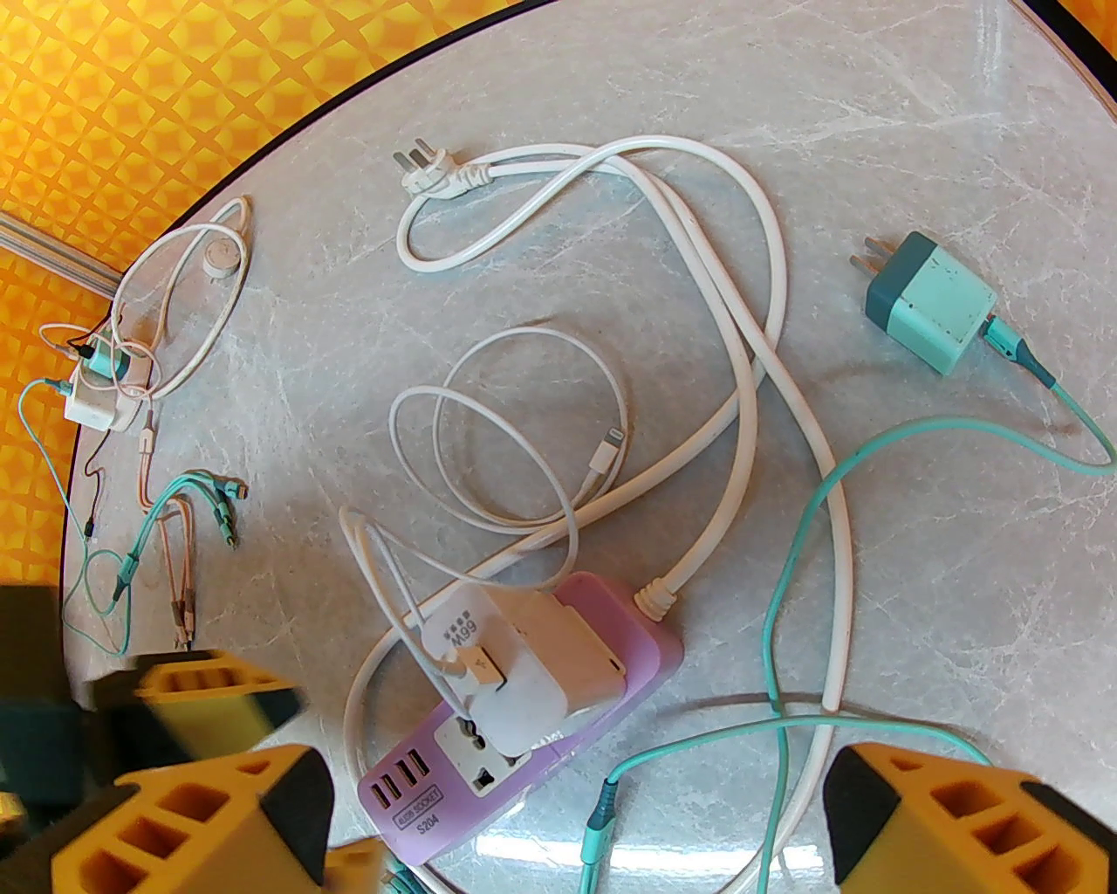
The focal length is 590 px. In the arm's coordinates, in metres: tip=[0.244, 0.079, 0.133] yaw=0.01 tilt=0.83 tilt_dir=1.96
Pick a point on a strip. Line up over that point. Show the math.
Strip: pixel (642, 672)
Going straight down, the gripper lands at: (704, 697)
Error right in the image ≈ -0.016 m
Error up in the image ≈ 0.012 m
Image right, in the arm's axes = (cos(yaw), sin(yaw)) = (cos(0.01), sin(0.01)) = (1.000, 0.010)
Image up, in the arm's axes = (-sin(yaw), cos(yaw)) = (-0.010, 1.000)
Move = error right × image right + error up × image up = -0.016 × (1.000, 0.010) + 0.012 × (-0.010, 1.000) = (-0.016, 0.012) m
Goal = tip + move = (0.244, 0.079) + (-0.016, 0.012) = (0.228, 0.091) m
Length of the move = √((-0.016)² + 0.012²) = 0.02000 m
Lined up already (within 0.02 m)? 0.02000 ≥ 0.02, so no
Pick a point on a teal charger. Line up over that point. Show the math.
Teal charger: pixel (929, 301)
Going straight down, the gripper lands at: (704, 697)
Error right in the image ≈ 0.103 m
Error up in the image ≈ 0.133 m
Image right, in the arm's axes = (cos(yaw), sin(yaw)) = (cos(0.01), sin(0.01)) = (1.000, 0.010)
Image up, in the arm's axes = (-sin(yaw), cos(yaw)) = (-0.010, 1.000)
Move = error right × image right + error up × image up = 0.103 × (1.000, 0.010) + 0.133 × (-0.010, 1.000) = (0.102, 0.134) m
Goal = tip + move = (0.244, 0.079) + (0.102, 0.134) = (0.346, 0.213) m
Length of the move = √(0.102² + 0.134²) = 0.168 m
Lined up already (within 0.02 m)? 0.168 ≥ 0.02, so no
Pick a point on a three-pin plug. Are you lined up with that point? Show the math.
Three-pin plug: pixel (423, 170)
Going straight down, the gripper lands at: (704, 697)
Error right in the image ≈ -0.132 m
Error up in the image ≈ 0.283 m
Image right, in the arm's axes = (cos(yaw), sin(yaw)) = (cos(0.01), sin(0.01)) = (1.000, 0.010)
Image up, in the arm's axes = (-sin(yaw), cos(yaw)) = (-0.010, 1.000)
Move = error right × image right + error up × image up = -0.132 × (1.000, 0.010) + 0.283 × (-0.010, 1.000) = (-0.135, 0.282) m
Goal = tip + move = (0.244, 0.079) + (-0.135, 0.282) = (0.109, 0.361) m
Length of the move = √((-0.135)² + 0.282²) = 0.313 m
Lined up (within 0.02 m)? 0.313 ≥ 0.02, so no
